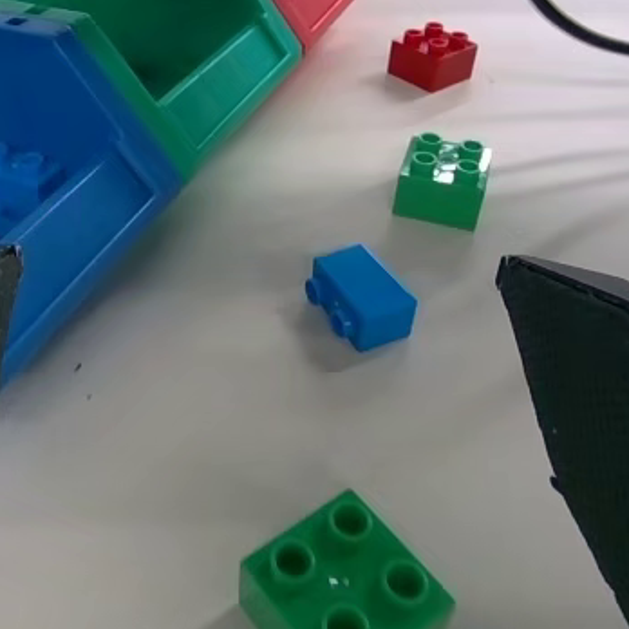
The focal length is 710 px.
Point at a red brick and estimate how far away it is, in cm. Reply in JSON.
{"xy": [431, 56], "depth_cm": 35.2}
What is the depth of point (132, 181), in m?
0.230
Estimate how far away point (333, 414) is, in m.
0.207
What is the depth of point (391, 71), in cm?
37.7
